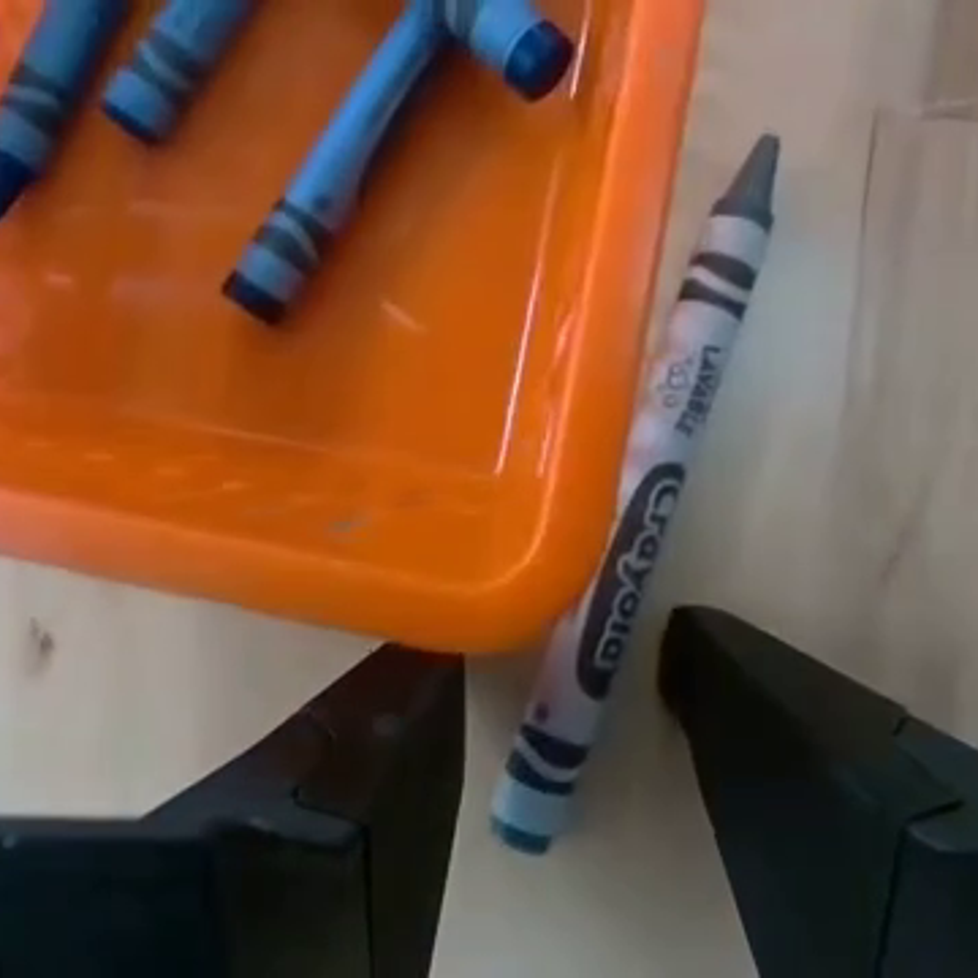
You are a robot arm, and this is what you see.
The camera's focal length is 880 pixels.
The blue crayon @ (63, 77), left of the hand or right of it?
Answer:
Left
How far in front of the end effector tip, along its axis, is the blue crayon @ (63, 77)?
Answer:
Approximately 28 millimeters
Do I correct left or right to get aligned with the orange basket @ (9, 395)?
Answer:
Left
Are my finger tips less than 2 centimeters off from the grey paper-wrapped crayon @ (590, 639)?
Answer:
Yes
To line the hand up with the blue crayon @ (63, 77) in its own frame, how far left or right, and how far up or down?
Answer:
68 millimeters left, 68 millimeters up
